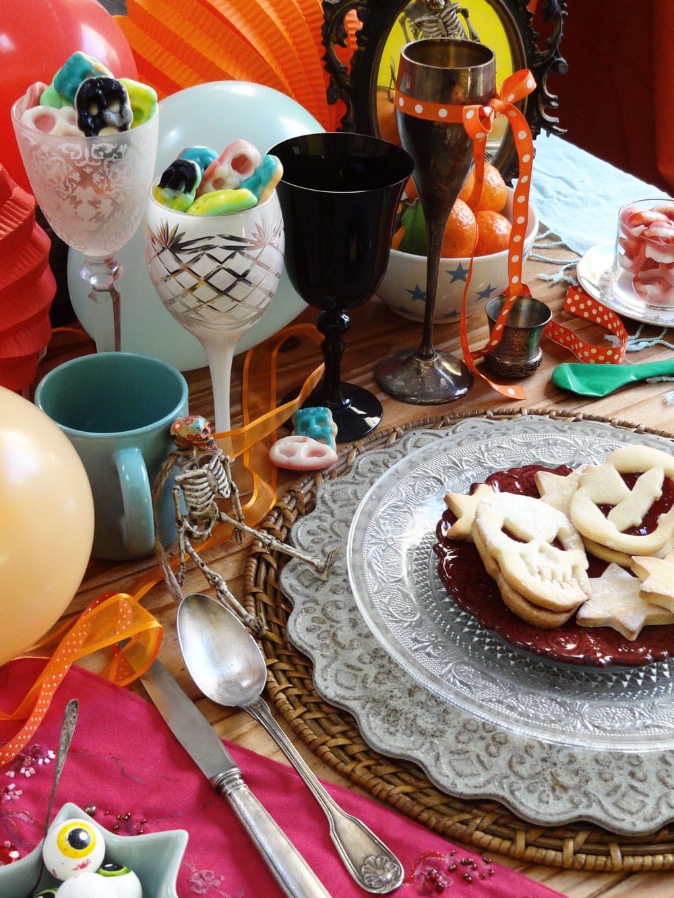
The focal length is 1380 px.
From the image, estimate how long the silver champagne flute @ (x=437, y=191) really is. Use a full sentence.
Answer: The physical length of the silver champagne flute @ (x=437, y=191) comes to roughly 21.5cm.
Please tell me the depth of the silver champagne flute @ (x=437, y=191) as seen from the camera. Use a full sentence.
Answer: Along the camera's viewing axis, the silver champagne flute @ (x=437, y=191) is 82.0cm out.
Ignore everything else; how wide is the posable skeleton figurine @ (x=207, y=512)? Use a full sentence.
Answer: The posable skeleton figurine @ (x=207, y=512) has a width of 4.8cm.
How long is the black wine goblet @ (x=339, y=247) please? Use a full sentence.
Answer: The estimate for the length of the black wine goblet @ (x=339, y=247) is 17.4cm.
